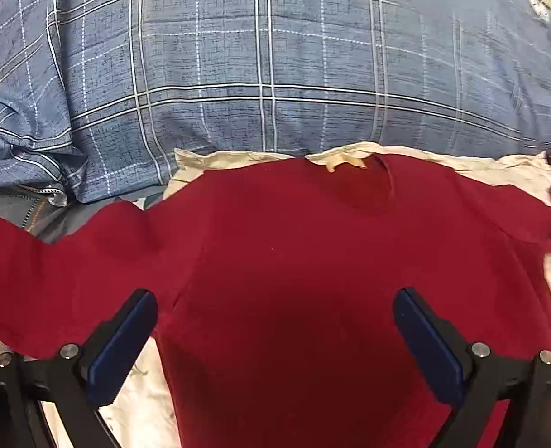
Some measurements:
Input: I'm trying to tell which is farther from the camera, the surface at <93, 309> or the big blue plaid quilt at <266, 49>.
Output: the big blue plaid quilt at <266, 49>
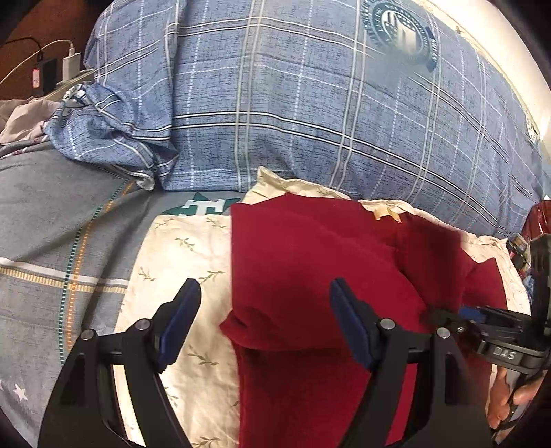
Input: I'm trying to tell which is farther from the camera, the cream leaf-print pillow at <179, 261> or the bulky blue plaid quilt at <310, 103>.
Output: the bulky blue plaid quilt
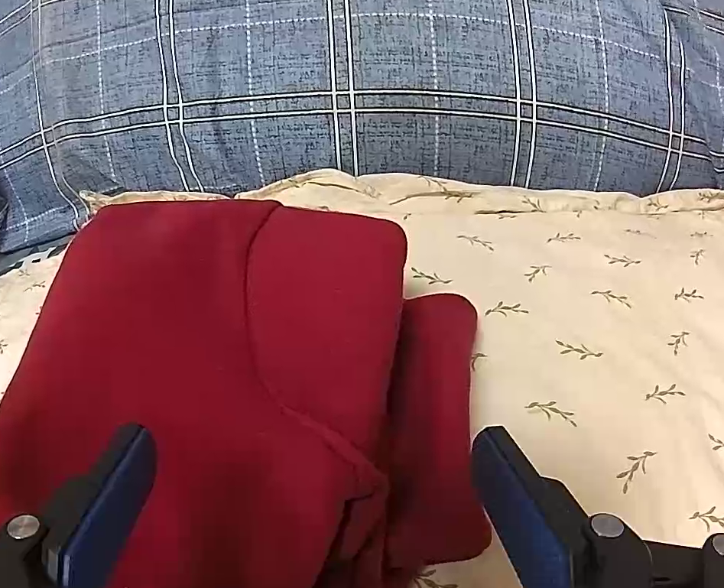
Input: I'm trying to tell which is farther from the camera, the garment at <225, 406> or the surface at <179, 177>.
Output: the surface at <179, 177>
